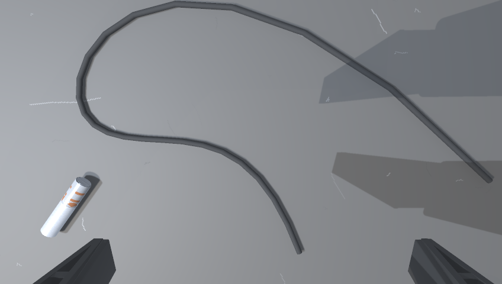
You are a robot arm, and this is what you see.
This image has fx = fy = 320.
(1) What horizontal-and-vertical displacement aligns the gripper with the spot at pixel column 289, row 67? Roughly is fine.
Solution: 19mm to the right and 36mm up, roughly.
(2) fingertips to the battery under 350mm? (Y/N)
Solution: Y.
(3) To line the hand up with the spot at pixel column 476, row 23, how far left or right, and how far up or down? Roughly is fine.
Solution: 133mm to the right and 62mm up, then it's aligned.
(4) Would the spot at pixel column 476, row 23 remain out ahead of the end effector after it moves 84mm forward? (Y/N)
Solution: Y.
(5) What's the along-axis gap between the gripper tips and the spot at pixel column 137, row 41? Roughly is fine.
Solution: 132mm in the pointing direction.
